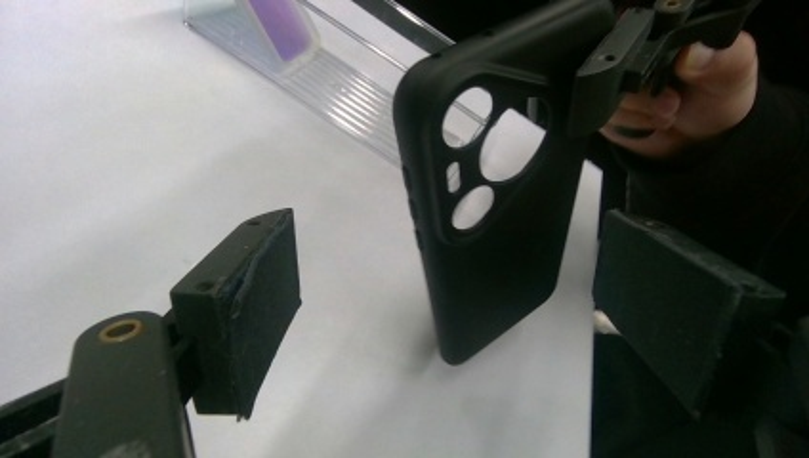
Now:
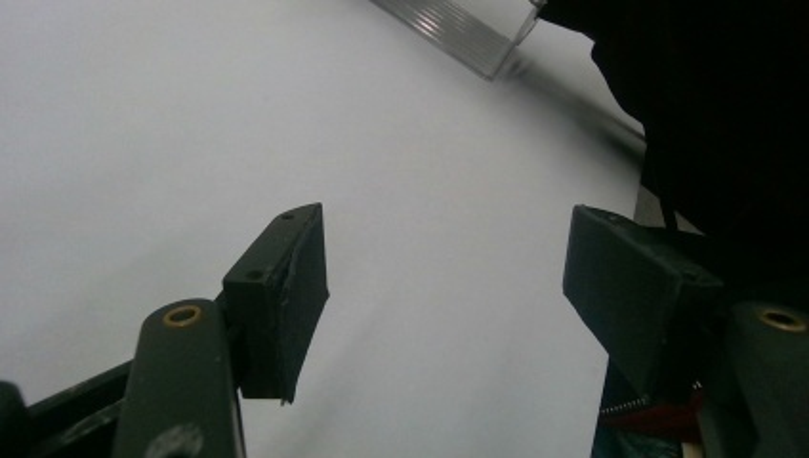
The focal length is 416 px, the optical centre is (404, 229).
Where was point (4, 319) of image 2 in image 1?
out of view
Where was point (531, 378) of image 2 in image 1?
out of view
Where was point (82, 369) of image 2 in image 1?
out of view
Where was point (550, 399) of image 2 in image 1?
out of view
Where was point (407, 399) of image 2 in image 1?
out of view
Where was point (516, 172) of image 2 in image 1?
hidden
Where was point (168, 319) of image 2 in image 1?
on the gripper
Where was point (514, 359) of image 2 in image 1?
out of view
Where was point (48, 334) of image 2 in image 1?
out of view
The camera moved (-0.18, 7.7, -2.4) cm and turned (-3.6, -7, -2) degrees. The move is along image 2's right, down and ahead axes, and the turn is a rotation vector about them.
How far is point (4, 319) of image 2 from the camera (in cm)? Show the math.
Same point in image 1: out of view, so can't triangulate
Depth ~ 14.1 cm
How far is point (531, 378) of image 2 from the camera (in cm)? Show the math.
Same point in image 1: out of view, so can't triangulate
Depth ~ 20.6 cm
